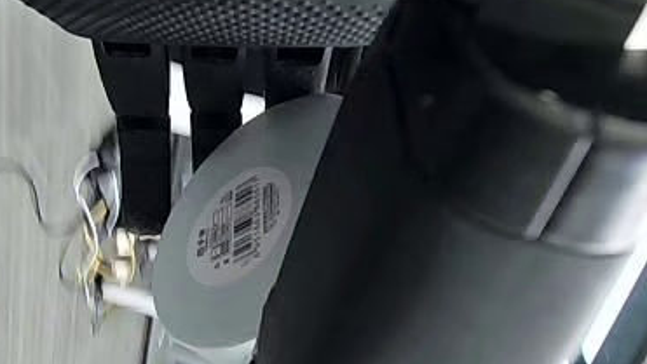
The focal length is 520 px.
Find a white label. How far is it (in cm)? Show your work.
Position in the image: (238, 241)
Endpoints: (191, 275), (286, 180)
Apparent size = √((286 - 191)² + (275 - 180)²) = 134 px
Actual size ≈ 3.1 cm
Distance = focal length · actual size / apparent size = 520 · 3.1 / 134 = 12.0 cm
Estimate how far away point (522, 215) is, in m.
0.039
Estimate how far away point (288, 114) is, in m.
0.125
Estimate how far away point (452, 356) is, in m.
0.044
